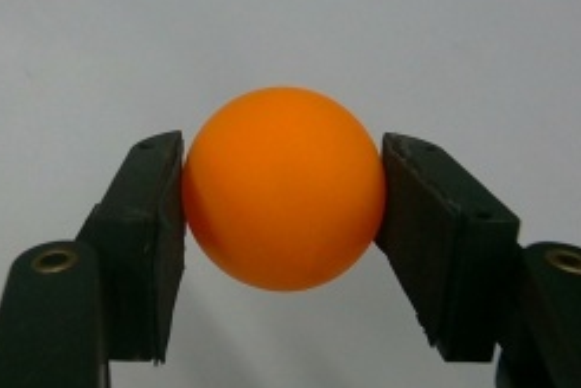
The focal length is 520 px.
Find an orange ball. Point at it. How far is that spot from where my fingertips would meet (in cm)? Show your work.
Where the fingertips would meet: pixel (280, 173), depth ≈ 11.2 cm
Orange ball: pixel (284, 188), depth ≈ 8.1 cm
Forward = object depth - fingertip depth = 8.1 - 11.2 = -3.1 cm
Right of the fingertips ≈ -0.2 cm
Down from the fingertips ≈ 0.0 cm
Distance = √(forward² + right² + down²) = √((-3.1)² + (-0.2)² + 0.0²) = 3.1 cm
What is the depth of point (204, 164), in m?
0.089
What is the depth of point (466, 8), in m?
0.251
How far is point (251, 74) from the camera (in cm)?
22.2
